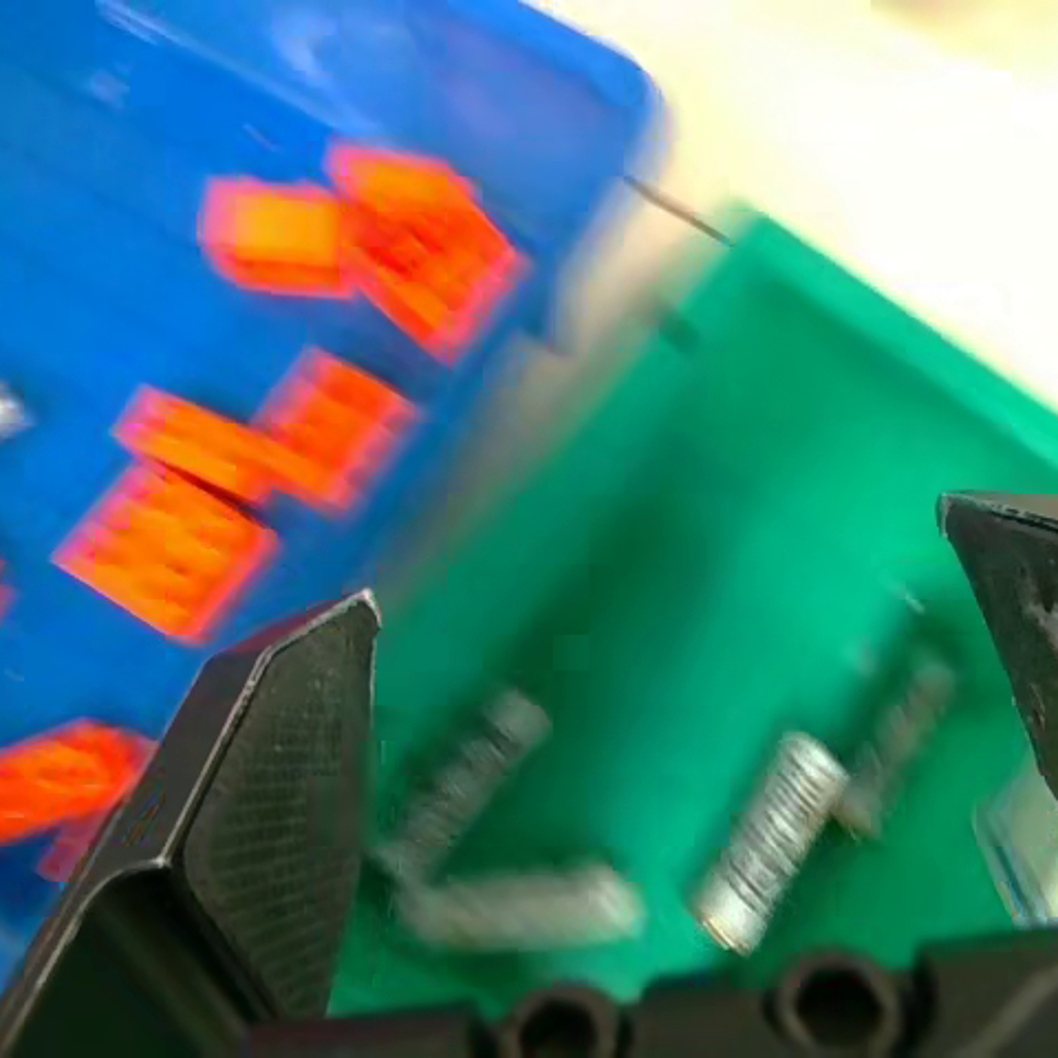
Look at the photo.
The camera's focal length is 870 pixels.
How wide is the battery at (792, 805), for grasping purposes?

1.7 centimeters

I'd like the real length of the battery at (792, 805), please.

5.1 centimeters

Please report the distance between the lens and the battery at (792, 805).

20.4 centimeters

